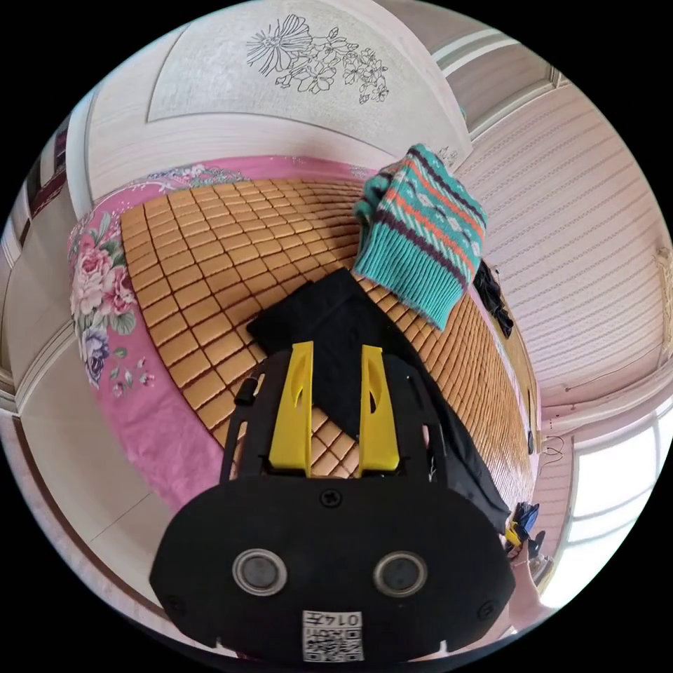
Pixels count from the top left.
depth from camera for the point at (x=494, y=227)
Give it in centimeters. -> Roughly 96.2 centimeters.
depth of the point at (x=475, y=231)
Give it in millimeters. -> Depth: 300 millimeters.
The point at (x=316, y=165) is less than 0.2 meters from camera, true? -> No.
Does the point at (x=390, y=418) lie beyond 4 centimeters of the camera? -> Yes.
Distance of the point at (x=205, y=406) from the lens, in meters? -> 0.148 meters or so.
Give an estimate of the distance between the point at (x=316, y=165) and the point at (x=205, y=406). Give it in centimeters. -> That's roughly 58.4 centimeters.
